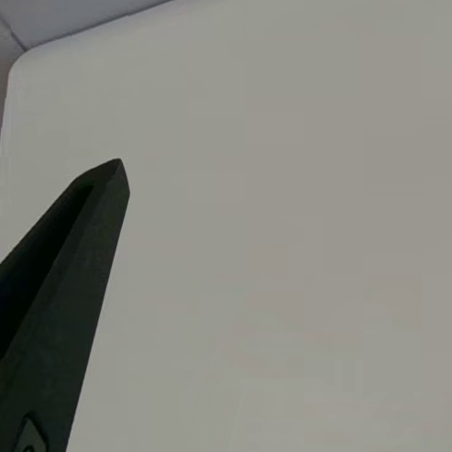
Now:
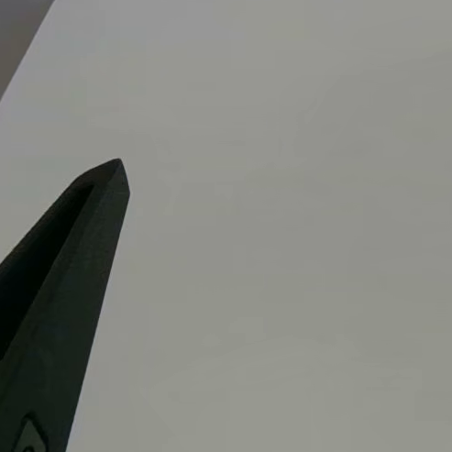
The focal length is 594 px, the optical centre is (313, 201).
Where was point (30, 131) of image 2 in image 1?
hidden
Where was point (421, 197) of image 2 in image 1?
[404, 319]
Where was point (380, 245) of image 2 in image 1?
[377, 369]
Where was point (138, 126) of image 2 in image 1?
[138, 241]
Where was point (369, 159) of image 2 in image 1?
[355, 279]
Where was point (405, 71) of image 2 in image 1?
[373, 176]
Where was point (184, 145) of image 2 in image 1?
[187, 262]
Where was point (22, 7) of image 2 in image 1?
out of view
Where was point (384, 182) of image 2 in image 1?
[371, 304]
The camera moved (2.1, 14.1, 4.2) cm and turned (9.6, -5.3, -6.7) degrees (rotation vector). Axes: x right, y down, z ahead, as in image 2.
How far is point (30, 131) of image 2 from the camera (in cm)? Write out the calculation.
Same point in image 1: hidden, so can't triangulate
Estimated depth ≈ 42.9 cm
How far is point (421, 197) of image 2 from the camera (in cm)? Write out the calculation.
Same point in image 1: (404, 319)
Lens distortion: small
Without the rotation = (404, 319) rotated by (-9.6, 5.3, 6.7) degrees = (446, 444)
Disparity in y = 444 - 197 = 247 px
Pixels from centre = 444 - 201 = 243 px
Depth = (focal length · move down - pixels from centre · move ahead) / disparity = (594 · 14.1 - 243 · 4.2) / 247 = (8375.4 - 1020.6) / 247 = 7354.8 / 247 = 29.8 cm
